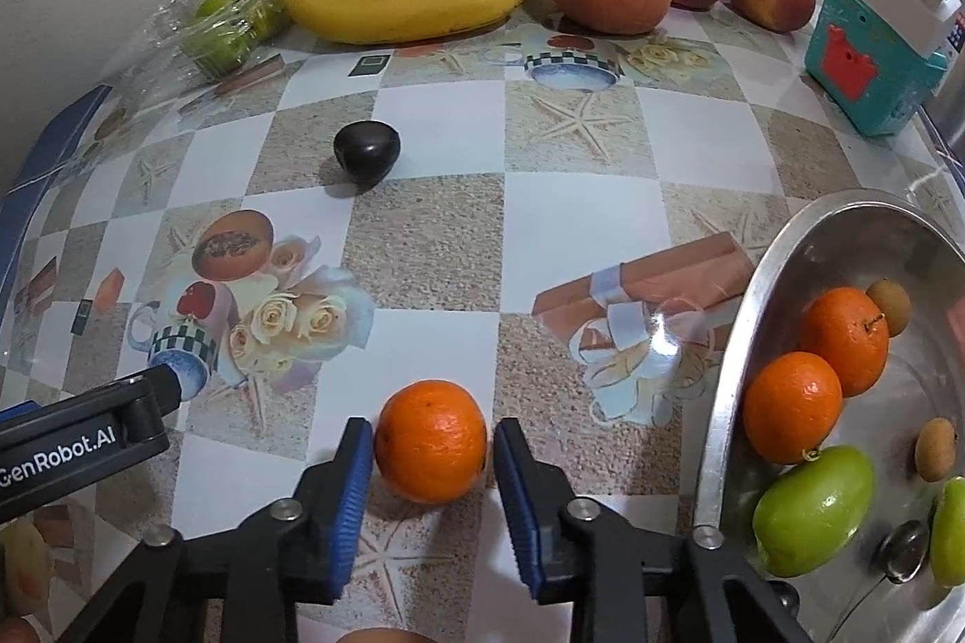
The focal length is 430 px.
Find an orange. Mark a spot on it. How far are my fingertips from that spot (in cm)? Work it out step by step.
Where the fingertips would meet: at (431, 438), depth ≈ 12.9 cm
Orange: at (432, 437), depth ≈ 11.0 cm
Ahead = object depth - fingertip depth = 11.0 - 12.9 = -1.9 cm
Right of the fingertips ≈ 0.0 cm
Down from the fingertips ≈ -0.6 cm
Straight-line distance = sqrt(ahead^2 + right^2 + down^2) = sqrt((-1.9)^2 + 0.0^2 + (-0.6)^2) = 2.0 cm
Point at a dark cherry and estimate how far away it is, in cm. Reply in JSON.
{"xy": [367, 146], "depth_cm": 16.6}
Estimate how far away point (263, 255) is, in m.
0.19
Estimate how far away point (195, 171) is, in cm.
22.4
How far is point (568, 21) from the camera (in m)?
0.20
